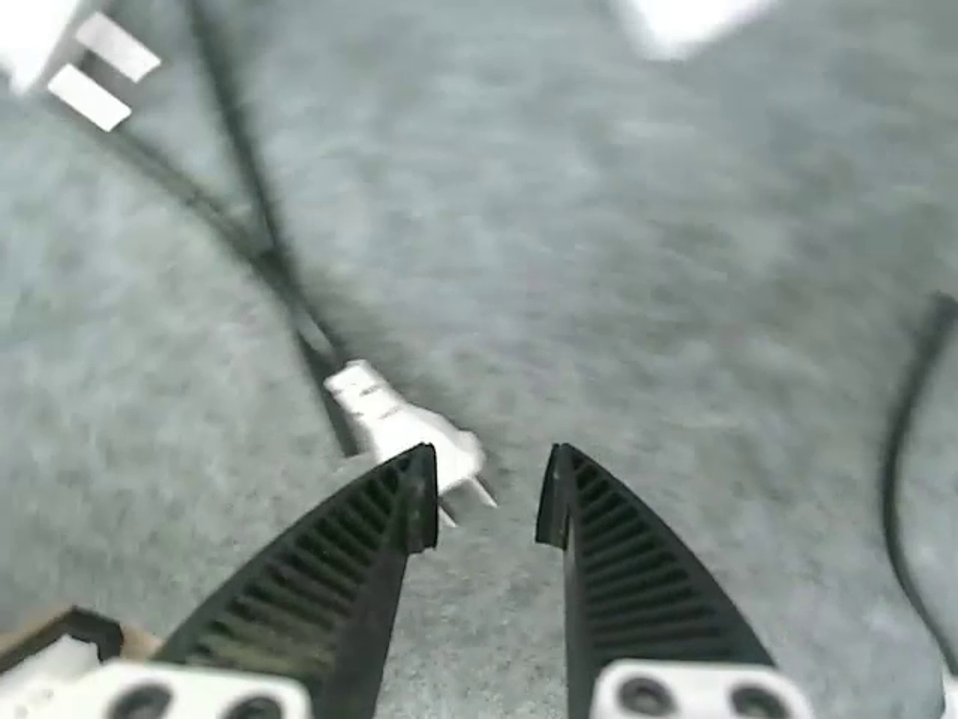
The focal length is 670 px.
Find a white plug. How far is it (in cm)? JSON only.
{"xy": [394, 426], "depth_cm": 16.5}
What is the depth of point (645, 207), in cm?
15.5
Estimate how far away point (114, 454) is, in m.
0.176
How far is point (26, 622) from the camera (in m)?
0.197
